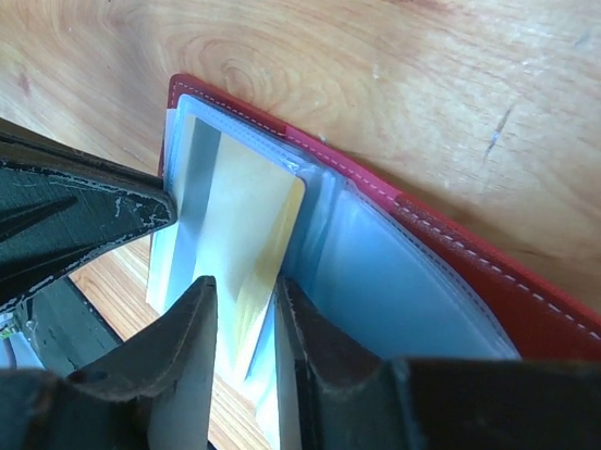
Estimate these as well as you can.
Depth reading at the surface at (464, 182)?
Approx. 11.1 centimetres.
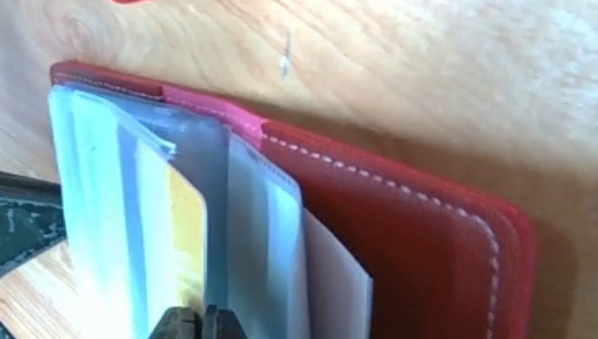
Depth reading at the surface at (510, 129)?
Approx. 10.9 centimetres.
